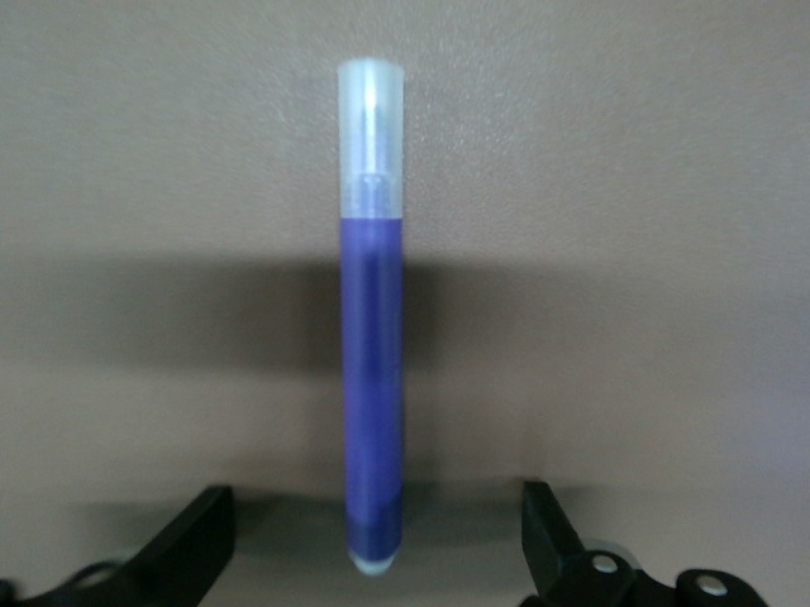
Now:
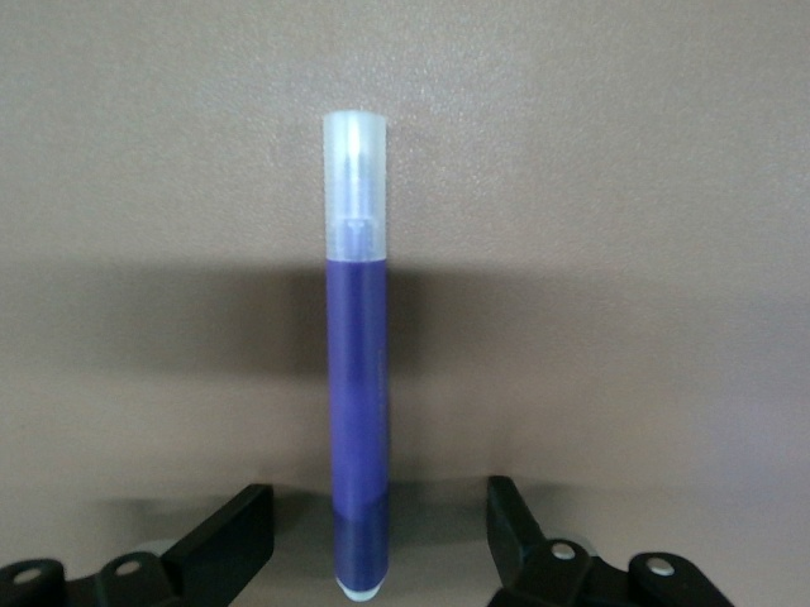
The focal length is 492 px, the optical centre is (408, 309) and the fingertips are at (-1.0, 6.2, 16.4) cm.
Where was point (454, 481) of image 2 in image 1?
[474, 482]
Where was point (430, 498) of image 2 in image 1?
[448, 500]
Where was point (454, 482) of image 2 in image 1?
[474, 483]
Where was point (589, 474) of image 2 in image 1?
[617, 476]
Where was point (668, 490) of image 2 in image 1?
[700, 491]
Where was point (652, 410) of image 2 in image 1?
[680, 406]
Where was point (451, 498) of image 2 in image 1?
[470, 500]
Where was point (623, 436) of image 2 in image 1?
[652, 434]
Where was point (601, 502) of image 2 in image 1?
[631, 504]
